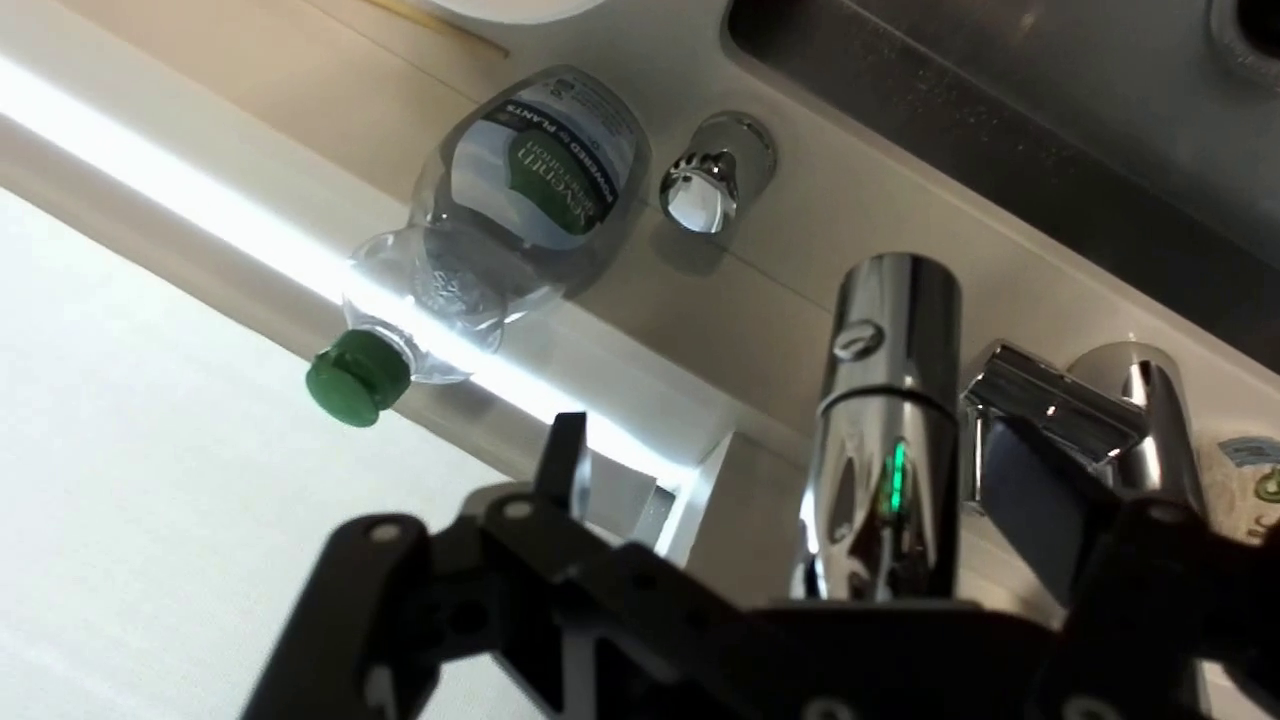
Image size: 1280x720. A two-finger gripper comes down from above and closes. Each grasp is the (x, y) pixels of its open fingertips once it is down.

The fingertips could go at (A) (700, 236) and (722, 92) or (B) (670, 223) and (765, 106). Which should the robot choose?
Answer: A

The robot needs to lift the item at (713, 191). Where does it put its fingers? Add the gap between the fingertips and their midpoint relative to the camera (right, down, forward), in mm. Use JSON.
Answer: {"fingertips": [[711, 240], [716, 86]], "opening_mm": 84, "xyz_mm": [34, -97, 370]}

